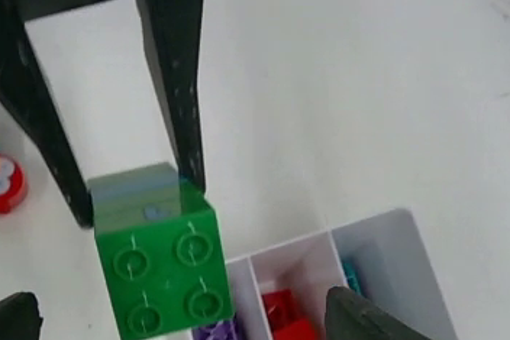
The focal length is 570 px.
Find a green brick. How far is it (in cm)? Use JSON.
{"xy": [158, 239], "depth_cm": 14.6}
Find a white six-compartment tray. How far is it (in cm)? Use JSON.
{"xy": [383, 248], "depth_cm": 39.0}
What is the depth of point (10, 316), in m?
0.128
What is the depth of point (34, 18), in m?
0.200
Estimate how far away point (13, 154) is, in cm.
48.5
